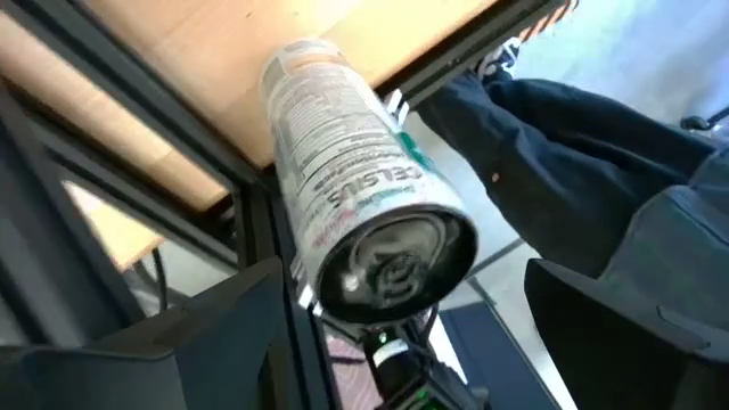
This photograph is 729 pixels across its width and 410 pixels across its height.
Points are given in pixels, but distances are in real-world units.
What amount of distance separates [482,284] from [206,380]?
209.4 centimetres

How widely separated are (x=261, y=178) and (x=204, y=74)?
2.92 inches

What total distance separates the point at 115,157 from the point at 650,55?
6.024 ft

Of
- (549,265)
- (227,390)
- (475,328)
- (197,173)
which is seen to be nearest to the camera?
(227,390)

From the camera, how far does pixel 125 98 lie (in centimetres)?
18.7

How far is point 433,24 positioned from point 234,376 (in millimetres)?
228

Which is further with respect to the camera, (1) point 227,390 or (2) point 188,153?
(2) point 188,153

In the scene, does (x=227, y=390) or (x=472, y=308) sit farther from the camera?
(x=472, y=308)

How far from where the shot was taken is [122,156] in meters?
0.216

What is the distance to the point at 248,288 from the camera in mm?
84

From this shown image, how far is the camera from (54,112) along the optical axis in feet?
0.620

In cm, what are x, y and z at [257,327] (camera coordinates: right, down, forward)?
(-2.6, 2.8, 8.8)

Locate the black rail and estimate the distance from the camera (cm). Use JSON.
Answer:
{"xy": [256, 205], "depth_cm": 24.0}

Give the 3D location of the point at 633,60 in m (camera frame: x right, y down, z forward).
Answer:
(1.034, -0.575, 1.417)

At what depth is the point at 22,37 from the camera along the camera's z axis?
17.0 centimetres

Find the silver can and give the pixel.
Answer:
[359, 228]

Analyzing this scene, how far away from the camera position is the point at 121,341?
61 mm

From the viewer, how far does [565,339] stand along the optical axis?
87 mm

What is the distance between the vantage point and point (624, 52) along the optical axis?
1377 millimetres
